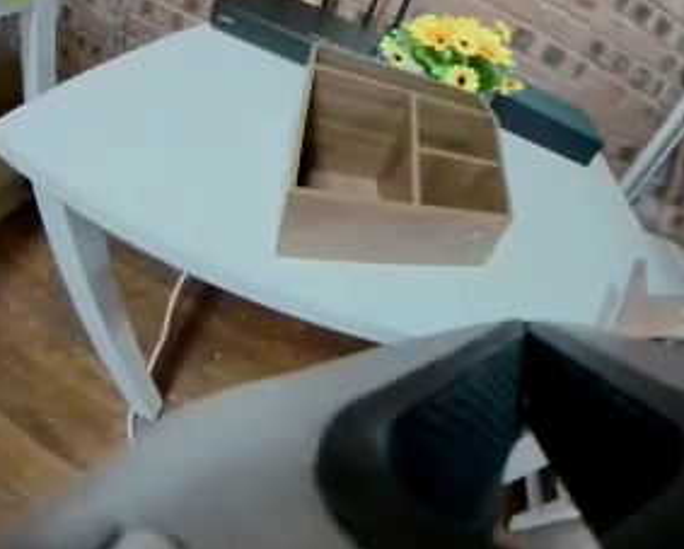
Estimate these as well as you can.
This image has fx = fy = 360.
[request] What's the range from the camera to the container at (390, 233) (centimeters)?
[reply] 29.5 centimeters.
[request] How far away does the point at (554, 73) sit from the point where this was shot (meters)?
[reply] 0.580 meters.
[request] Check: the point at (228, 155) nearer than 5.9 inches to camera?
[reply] No.
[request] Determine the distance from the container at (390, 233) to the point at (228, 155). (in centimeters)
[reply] 18.0 centimeters.
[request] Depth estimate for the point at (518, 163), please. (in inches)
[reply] 20.1 inches.
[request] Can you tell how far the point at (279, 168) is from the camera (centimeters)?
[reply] 37.0 centimeters.
